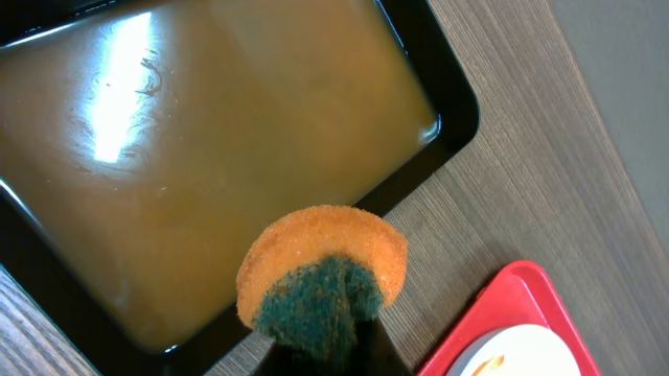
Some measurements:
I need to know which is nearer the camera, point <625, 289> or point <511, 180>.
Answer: Point <511, 180>
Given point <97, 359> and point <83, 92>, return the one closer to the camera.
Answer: Point <97, 359>
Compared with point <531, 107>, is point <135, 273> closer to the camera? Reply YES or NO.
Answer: YES
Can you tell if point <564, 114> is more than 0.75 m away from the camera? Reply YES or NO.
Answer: NO
